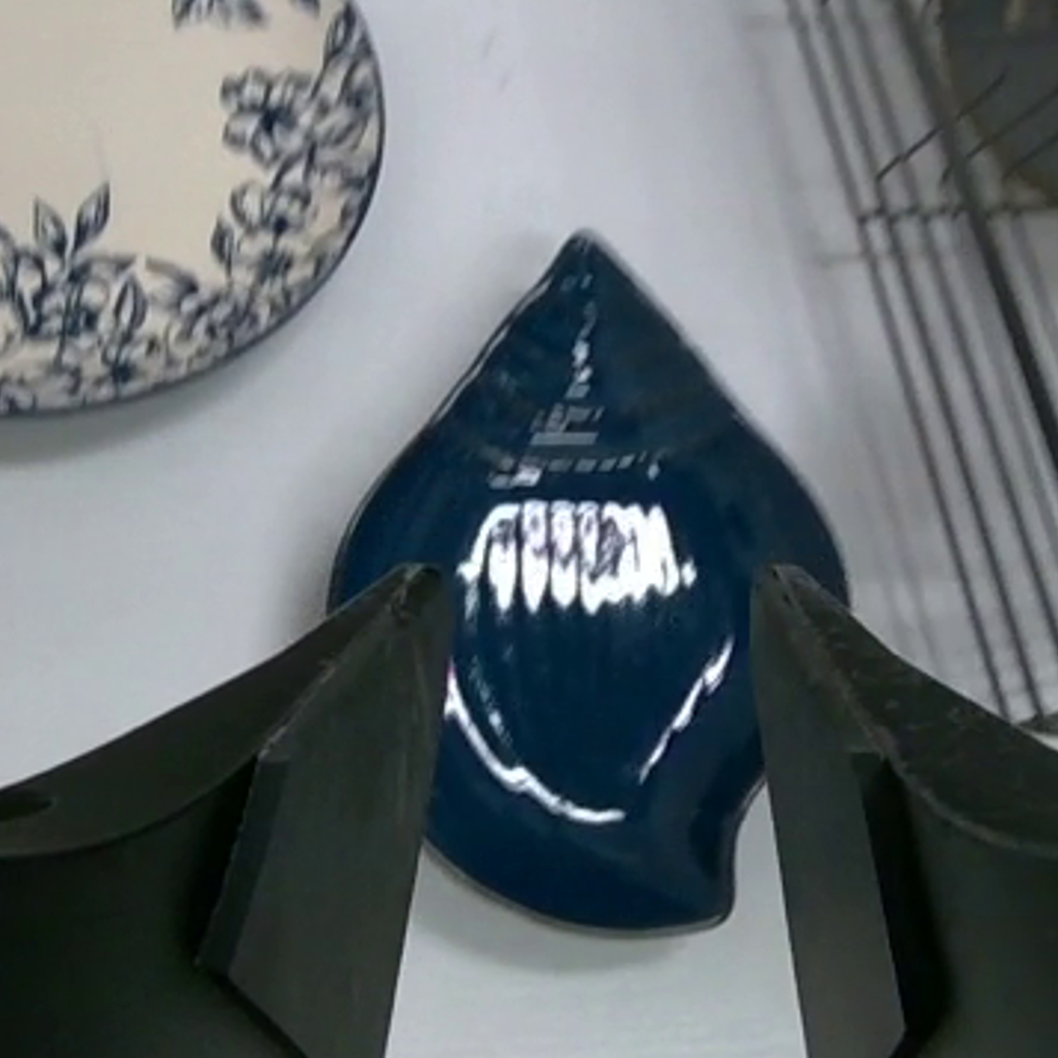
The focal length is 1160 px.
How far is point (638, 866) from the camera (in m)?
0.320
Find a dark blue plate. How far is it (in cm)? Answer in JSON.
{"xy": [603, 502], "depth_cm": 35.4}
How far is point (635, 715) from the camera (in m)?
0.337
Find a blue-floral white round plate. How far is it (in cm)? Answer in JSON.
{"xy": [34, 87], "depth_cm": 36.5}
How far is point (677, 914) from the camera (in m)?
0.318
